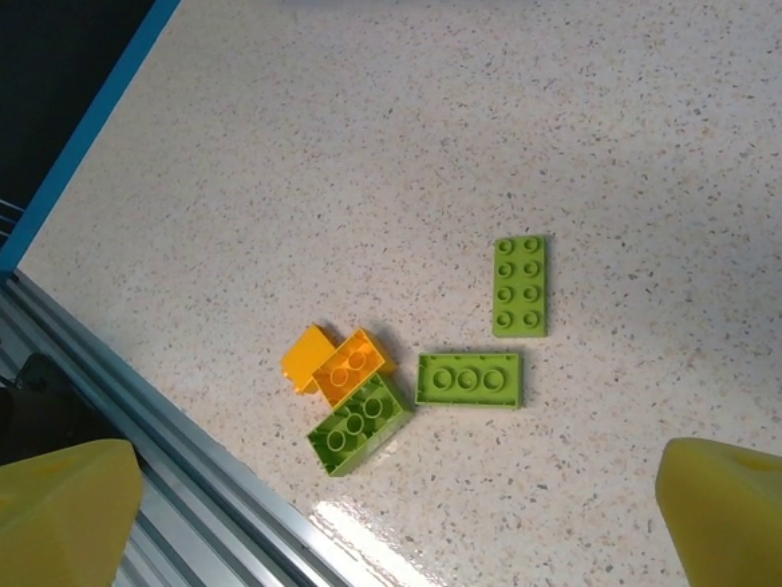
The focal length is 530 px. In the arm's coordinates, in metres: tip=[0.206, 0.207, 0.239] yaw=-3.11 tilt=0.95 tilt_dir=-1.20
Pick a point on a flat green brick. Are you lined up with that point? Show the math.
Flat green brick: at (467, 378)
Where the gripper would land, going straight down: (577, 488)
Gap right in the picture ≈ -0.054 m
Gap up in the picture ≈ 0.064 m
Picture right, in the arm's axes = (cos(yaw), sin(yaw)) = (cos(-3.11), sin(-3.11)) = (-1.000, -0.032)
Picture up, in the arm's axes = (-sin(yaw), cos(yaw)) = (0.032, -1.000)
Move = gap right · picture right + gap up · picture up = -0.054 · (-1.000, -0.032) + 0.064 · (0.032, -1.000) = (0.056, -0.062) m
Goal = tip + move = (0.206, 0.207) + (0.056, -0.062) = (0.262, 0.145) m
Length of the move = √(0.056² + (-0.062)²) = 0.084 m
Lined up (within 0.02 m)? 0.084 ≥ 0.02, so no
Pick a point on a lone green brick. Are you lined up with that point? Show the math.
Lone green brick: at (520, 286)
Where the gripper would land, going straight down: (577, 488)
Gap right in the picture ≈ -0.016 m
Gap up in the picture ≈ 0.117 m
Picture right, in the arm's axes = (cos(yaw), sin(yaw)) = (cos(-3.11), sin(-3.11)) = (-1.000, -0.032)
Picture up, in the arm's axes = (-sin(yaw), cos(yaw)) = (0.032, -1.000)
Move = gap right · picture right + gap up · picture up = -0.016 · (-1.000, -0.032) + 0.117 · (0.032, -1.000) = (0.020, -0.116) m
Goal = tip + move = (0.206, 0.207) + (0.020, -0.116) = (0.226, 0.091) m
Length of the move = √(0.020² + (-0.116)²) = 0.118 m
Lined up (within 0.02 m)? 0.118 ≥ 0.02, so no
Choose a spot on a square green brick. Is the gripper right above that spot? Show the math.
Square green brick: at (358, 424)
Where the gripper would land, going straight down: (577, 488)
Gap right in the picture ≈ -0.128 m
Gap up in the picture ≈ 0.041 m
Picture right, in the arm's axes = (cos(yaw), sin(yaw)) = (cos(-3.11), sin(-3.11)) = (-1.000, -0.032)
Picture up, in the arm's axes = (-sin(yaw), cos(yaw)) = (0.032, -1.000)
Move = gap right · picture right + gap up · picture up = -0.128 · (-1.000, -0.032) + 0.041 · (0.032, -1.000) = (0.129, -0.037) m
Goal = tip + move = (0.206, 0.207) + (0.129, -0.037) = (0.335, 0.170) m
Length of the move = √(0.129² + (-0.037)²) = 0.134 m
Lined up (within 0.02 m)? 0.134 ≥ 0.02, so no
